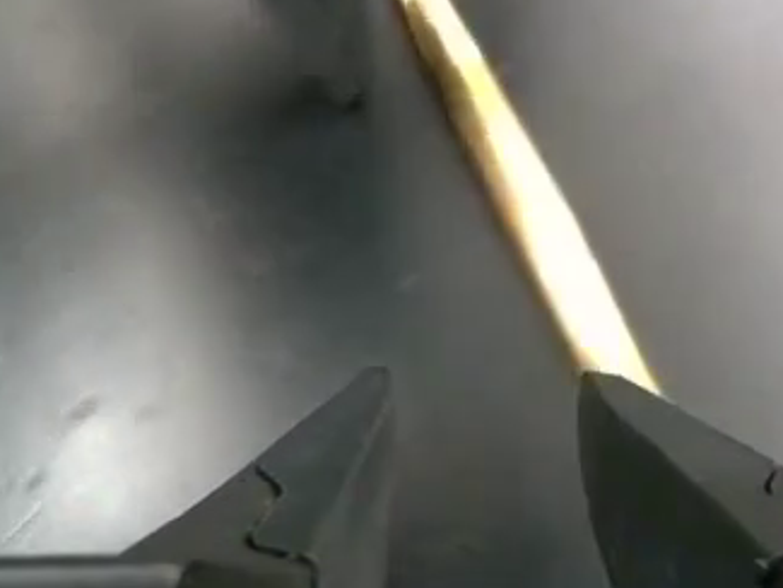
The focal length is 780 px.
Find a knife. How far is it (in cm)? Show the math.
Position in the image: (504, 165)
Edges: (475, 179), (537, 146)
Size in pixels = sqrt((537 - 475)**2 + (179 - 146)**2) = 70 px
True size ~ 1.4 cm
Distance from the camera = focal length * true size / size in pixels = 780 * 1.4 / 70 = 15.6 cm
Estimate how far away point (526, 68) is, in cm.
16.1
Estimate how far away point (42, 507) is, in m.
0.127
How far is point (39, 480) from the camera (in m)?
0.128
